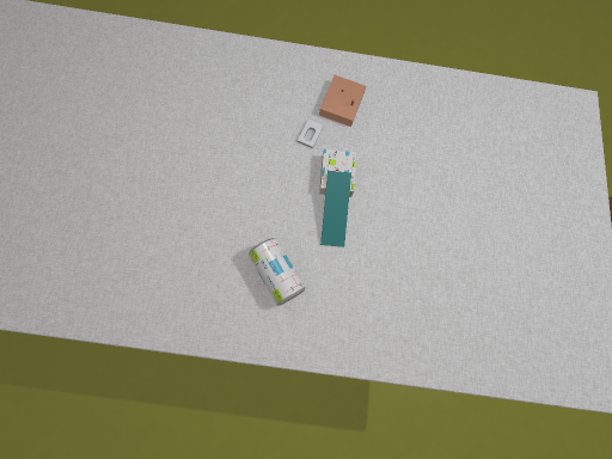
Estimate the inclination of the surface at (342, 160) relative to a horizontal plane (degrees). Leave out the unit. 0
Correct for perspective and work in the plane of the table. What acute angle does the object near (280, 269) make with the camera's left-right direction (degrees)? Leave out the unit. 59
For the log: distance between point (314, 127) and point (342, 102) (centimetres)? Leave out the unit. 8.8
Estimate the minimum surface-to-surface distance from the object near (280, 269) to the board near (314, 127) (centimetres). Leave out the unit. 24.1
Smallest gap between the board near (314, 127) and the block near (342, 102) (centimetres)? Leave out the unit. 2.5
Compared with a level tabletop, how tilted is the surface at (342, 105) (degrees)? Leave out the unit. 0
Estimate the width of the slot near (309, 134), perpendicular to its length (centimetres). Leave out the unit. 2.0
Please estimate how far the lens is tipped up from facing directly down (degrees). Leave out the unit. 16
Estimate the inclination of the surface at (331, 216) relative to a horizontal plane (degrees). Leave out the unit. 17
